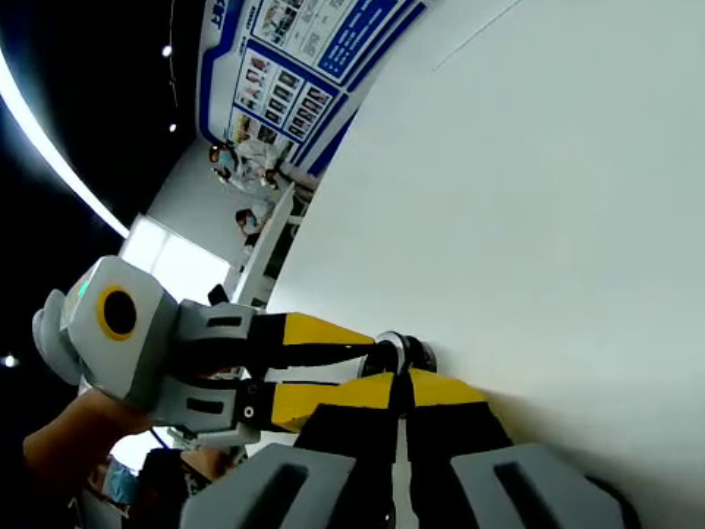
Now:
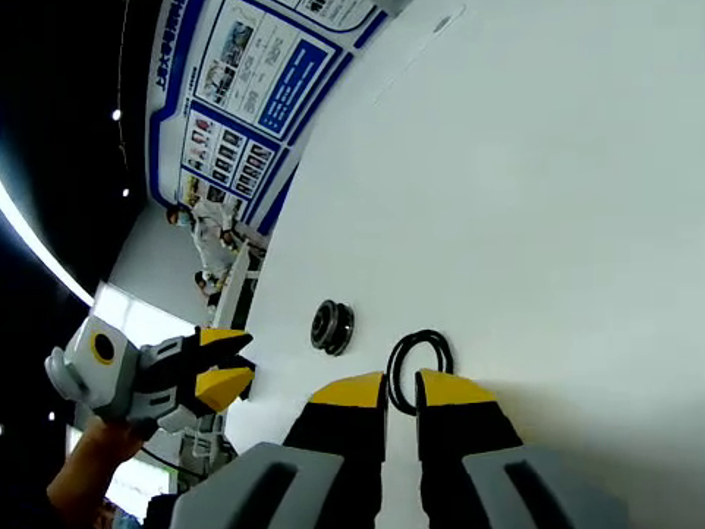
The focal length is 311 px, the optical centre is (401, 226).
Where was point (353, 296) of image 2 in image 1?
[437, 331]
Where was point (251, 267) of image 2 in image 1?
[294, 212]
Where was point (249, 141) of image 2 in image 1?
[307, 83]
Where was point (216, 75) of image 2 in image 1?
[276, 15]
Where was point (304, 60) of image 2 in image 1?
[371, 6]
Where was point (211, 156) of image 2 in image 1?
[266, 95]
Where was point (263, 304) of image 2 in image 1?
[297, 269]
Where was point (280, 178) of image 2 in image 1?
[336, 123]
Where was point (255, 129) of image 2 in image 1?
[314, 72]
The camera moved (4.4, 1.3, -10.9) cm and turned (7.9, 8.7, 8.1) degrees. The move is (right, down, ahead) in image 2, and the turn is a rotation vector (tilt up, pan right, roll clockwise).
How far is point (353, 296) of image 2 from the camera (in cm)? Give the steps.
Match in image 1: (437, 331)
Lens distortion: small
With the camera's turn undone = (437, 331) rotated by (-7.9, -8.7, -8.1) degrees = (409, 377)
Shift in y = 377 - 296 = 81 px
Pixels from centre = 377 - 226 = 151 px
Depth = (focal length * move down - pixels from centre * move ahead) / shift = (311 * 1.3 - 151 * (-10.9)) / 81 = (404.3 - (-1645.9)) / 81 = 2050.2 / 81 = 25.3 cm
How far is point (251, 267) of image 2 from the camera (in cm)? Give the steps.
Match in image 1: (294, 212)
Lens distortion: too large to triangulate
Depth by eye ≈ 208.3 cm
